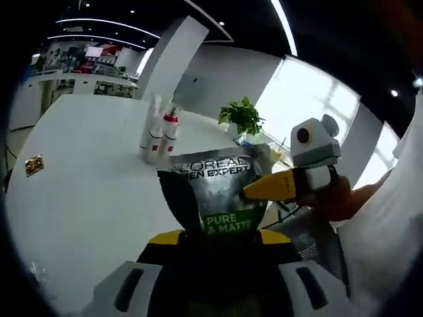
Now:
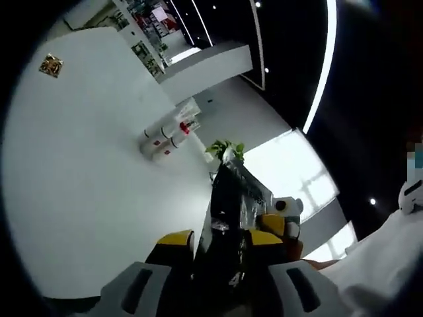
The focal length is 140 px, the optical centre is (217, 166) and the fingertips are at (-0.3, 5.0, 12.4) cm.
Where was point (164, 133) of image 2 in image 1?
[153, 135]
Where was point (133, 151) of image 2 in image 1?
[140, 167]
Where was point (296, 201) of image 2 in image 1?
[321, 121]
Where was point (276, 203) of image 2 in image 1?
[297, 134]
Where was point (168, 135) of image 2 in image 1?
[159, 134]
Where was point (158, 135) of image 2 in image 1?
[152, 140]
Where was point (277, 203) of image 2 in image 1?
[299, 132]
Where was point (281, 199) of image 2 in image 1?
[301, 126]
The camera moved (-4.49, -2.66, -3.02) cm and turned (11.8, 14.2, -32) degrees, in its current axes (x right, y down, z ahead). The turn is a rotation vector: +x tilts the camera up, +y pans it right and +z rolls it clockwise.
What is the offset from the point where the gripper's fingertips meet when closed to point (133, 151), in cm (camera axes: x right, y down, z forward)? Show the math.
In image 1: (140, 167)
Lens distortion: too large to triangulate
Depth ~ 28.4 cm
Right of the camera ~ -20.0 cm
Down from the camera ~ -3.6 cm
From the fingertips = (right, down, depth) - fingertips = (-20.0, -3.6, 28.4) - (-0.3, 5.0, 12.4) = (-19.7, -8.6, 16.0) cm
Would the fingertips close on that exact spot? no
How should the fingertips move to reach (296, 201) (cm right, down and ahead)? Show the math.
In image 1: (321, 121)
Lens distortion: too large to triangulate
Depth ~ 26.2 cm
Right of the camera ~ 17.0 cm
Down from the camera ~ 7.4 cm
From the fingertips = (right, down, depth) - fingertips = (17.0, 7.4, 26.2) - (-0.3, 5.0, 12.4) = (17.3, 2.4, 13.8) cm
Would the fingertips close on that exact spot? no
